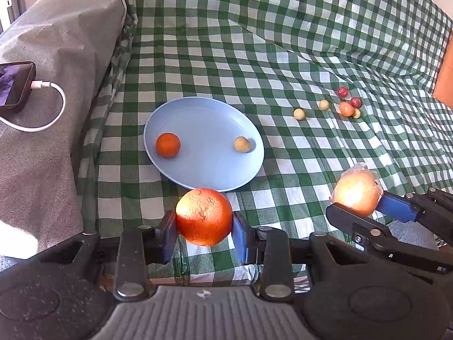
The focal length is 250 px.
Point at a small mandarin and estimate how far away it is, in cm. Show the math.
Pixel: (168, 144)
Edges: (155, 145), (180, 145)
Size in the image = 180 - 155 = 25 px
Physical size ≈ 3.9 cm
Depth = focal length · physical size / size in the image = 250 · 3.9 / 25 = 39.0 cm
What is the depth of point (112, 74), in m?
0.466
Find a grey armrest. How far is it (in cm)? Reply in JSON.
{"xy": [44, 73], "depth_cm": 25.9}
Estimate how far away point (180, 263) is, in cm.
30.5
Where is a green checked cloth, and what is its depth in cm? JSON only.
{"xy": [280, 31], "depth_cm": 68.2}
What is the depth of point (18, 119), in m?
0.210
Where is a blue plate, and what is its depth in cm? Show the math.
Pixel: (204, 120)
Edges: (143, 138), (264, 149)
Size in the image = √((264 - 143)² + (149 - 138)²) = 121 px
Physical size ≈ 19.9 cm
Depth = focal length · physical size / size in the image = 250 · 19.9 / 121 = 41.1 cm
